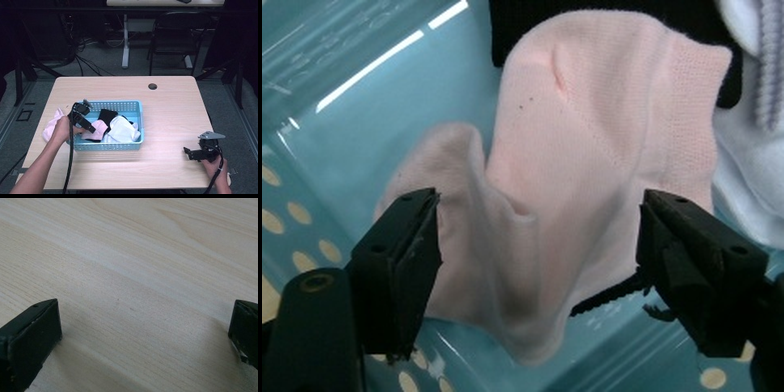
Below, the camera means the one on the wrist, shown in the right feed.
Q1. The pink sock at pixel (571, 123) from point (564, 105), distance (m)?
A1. They're about 0.006 m apart.

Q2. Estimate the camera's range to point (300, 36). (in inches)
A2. I'd say 4.7 in.

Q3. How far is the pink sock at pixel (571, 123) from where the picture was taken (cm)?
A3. 10.9 cm from the camera.

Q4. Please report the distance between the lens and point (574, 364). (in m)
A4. It's about 0.146 m away.

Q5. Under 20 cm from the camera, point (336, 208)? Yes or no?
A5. yes

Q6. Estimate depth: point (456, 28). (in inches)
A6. I'd say 5.2 in.

